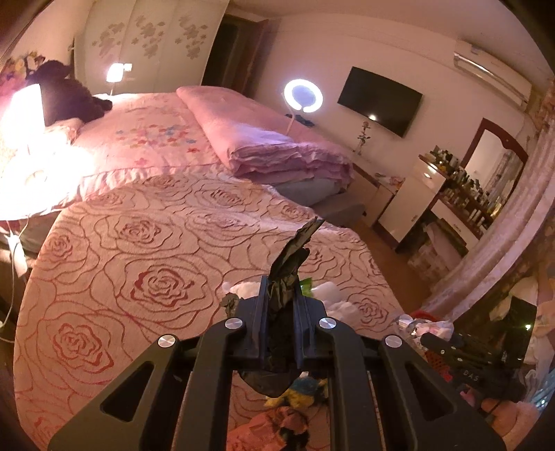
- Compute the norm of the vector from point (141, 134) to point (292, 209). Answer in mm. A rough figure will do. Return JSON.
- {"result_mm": 882}
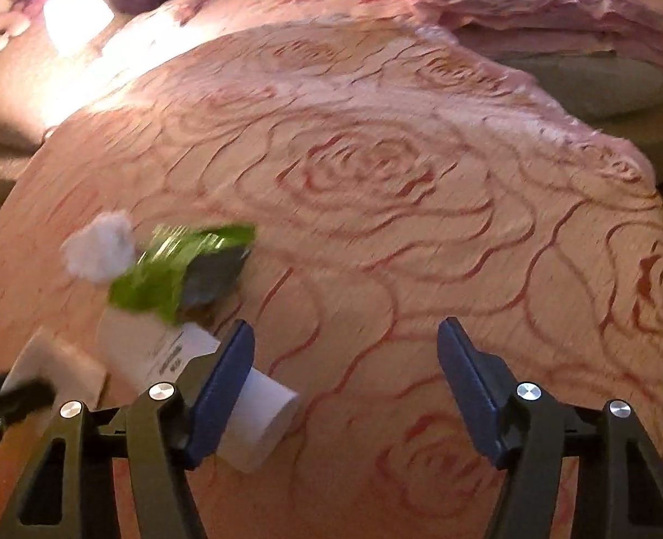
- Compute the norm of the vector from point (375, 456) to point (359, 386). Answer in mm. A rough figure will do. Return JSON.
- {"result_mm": 28}
